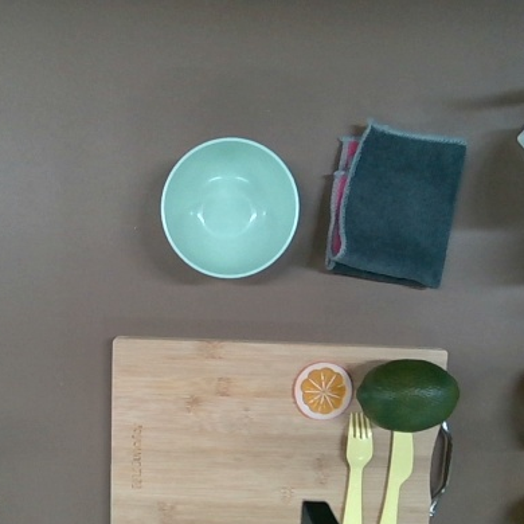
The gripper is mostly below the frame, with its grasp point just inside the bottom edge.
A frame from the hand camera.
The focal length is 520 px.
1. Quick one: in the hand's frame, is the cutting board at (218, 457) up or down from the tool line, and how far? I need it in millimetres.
down by 116
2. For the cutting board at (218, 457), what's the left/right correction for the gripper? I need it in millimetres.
right by 45
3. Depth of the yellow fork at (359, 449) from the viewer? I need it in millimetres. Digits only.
514
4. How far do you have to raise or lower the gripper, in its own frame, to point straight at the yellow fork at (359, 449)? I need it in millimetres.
down by 104
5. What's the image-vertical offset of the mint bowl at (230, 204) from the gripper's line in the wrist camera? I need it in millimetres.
up by 134
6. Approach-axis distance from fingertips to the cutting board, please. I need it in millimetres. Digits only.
351
